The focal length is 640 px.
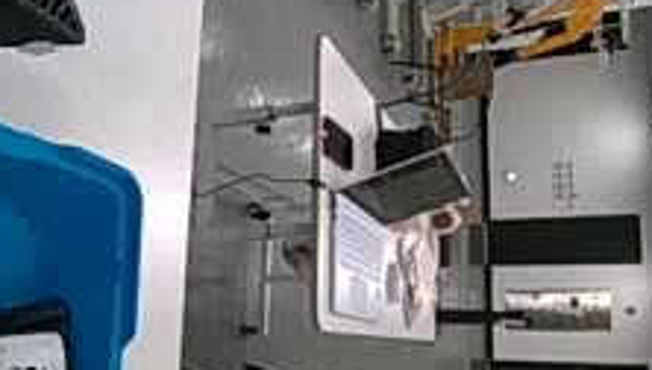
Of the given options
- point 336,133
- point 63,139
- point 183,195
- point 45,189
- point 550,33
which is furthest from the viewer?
point 550,33

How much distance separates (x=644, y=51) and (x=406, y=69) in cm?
401.6

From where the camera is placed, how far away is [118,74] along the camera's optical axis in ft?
1.86

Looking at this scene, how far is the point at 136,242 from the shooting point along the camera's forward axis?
45.2 cm

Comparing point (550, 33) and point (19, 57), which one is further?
point (550, 33)

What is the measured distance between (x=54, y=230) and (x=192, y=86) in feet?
0.90

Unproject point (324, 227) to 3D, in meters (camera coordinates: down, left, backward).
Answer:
(0.082, 0.004, -1.215)

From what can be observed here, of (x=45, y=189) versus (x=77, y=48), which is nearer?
(x=45, y=189)

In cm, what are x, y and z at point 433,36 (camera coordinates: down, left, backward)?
(-141.5, -101.7, -619.0)

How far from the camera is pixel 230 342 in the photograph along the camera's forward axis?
2.28 meters

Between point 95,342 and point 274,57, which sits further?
point 274,57

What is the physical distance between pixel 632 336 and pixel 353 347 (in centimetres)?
508.2

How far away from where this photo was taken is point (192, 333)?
2.06 meters

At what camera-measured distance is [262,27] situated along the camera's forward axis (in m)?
2.75

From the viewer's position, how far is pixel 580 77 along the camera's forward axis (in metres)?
7.89

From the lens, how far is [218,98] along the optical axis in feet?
7.70

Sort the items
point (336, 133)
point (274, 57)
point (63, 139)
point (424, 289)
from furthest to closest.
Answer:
point (274, 57), point (424, 289), point (336, 133), point (63, 139)

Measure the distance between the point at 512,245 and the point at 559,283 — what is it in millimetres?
710

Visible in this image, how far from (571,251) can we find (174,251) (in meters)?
7.74

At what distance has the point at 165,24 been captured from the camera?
0.65 metres

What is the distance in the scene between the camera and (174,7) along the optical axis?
2.177 ft

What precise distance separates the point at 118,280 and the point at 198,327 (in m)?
1.72

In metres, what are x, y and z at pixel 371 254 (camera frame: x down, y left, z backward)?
(0.162, -0.104, -1.488)
